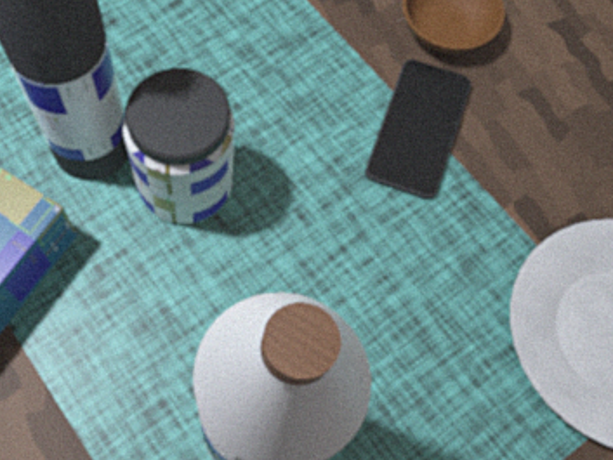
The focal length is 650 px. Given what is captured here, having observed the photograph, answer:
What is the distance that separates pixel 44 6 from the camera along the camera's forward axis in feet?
1.352

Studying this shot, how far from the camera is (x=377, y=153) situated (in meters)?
0.640

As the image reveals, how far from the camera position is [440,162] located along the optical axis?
64.4 cm

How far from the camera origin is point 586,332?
599mm

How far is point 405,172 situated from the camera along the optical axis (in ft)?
2.084

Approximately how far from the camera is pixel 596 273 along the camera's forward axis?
623mm

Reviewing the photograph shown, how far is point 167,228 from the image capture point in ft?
1.940

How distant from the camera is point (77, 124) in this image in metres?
0.513

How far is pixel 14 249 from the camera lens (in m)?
0.501
